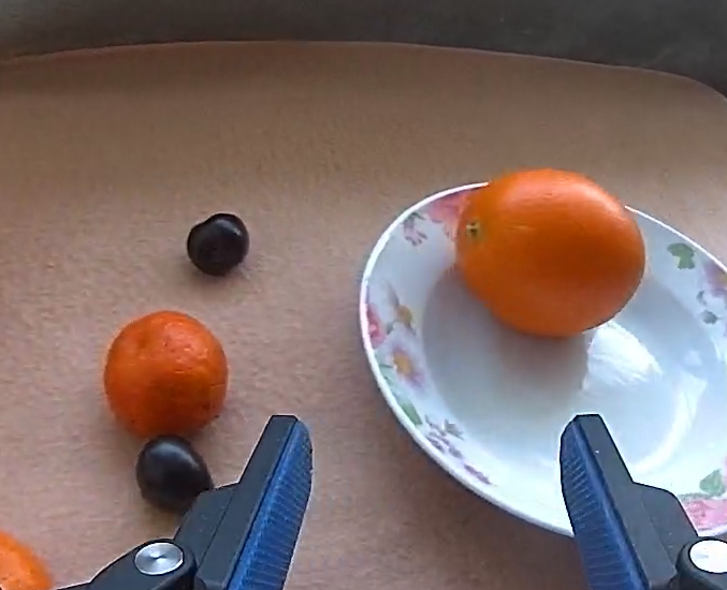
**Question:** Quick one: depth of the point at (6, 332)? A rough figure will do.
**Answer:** 22 cm

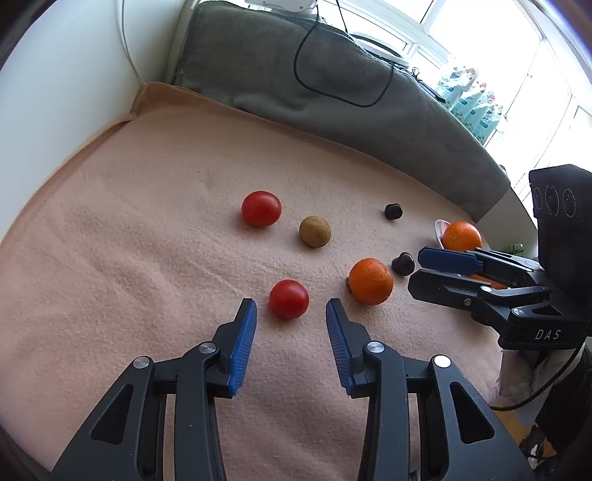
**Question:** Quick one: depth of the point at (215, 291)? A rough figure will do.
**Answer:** 14 cm

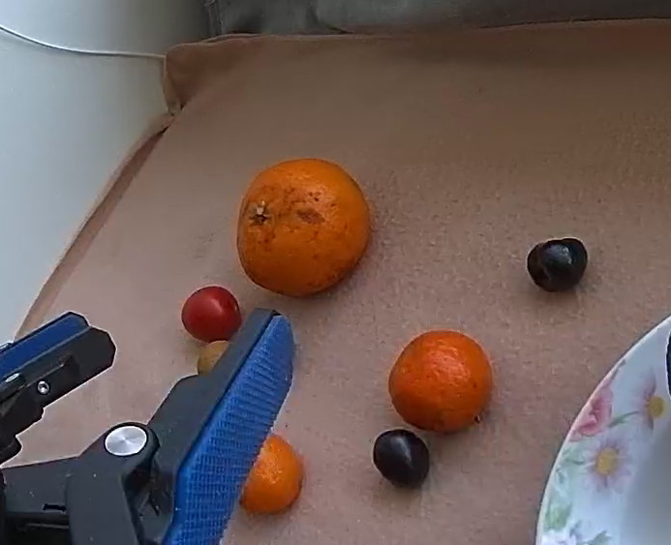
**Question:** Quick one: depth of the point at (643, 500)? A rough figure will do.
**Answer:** 17 cm

